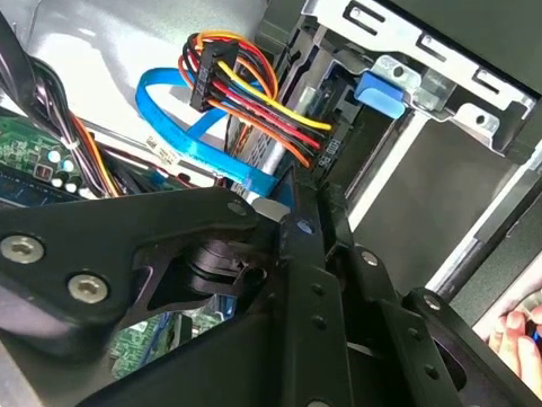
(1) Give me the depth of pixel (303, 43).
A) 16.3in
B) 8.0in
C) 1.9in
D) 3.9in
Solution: B
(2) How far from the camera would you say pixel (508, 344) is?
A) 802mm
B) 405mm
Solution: B
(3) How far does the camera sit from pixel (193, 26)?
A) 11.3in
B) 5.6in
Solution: A
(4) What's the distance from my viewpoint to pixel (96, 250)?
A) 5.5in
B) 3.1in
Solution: B
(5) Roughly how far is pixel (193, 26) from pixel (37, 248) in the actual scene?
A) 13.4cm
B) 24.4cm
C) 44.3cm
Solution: B
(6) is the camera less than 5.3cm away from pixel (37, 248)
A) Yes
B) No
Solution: B
